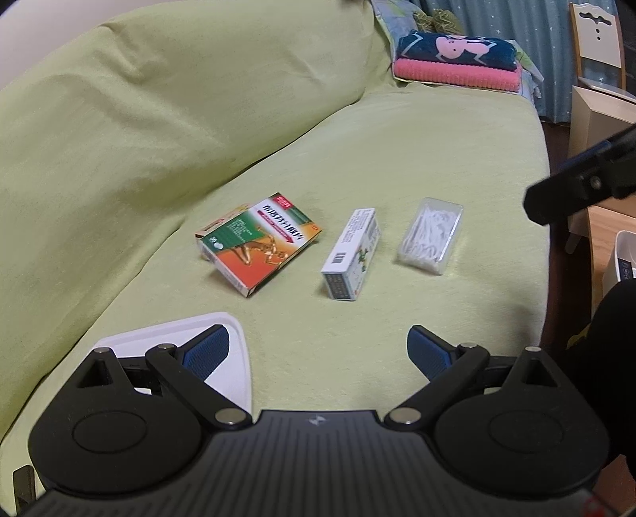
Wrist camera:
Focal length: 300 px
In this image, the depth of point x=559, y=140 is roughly 125.2 centimetres.
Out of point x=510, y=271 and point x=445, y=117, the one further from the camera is point x=445, y=117.
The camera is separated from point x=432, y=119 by 60.3 centimetres.
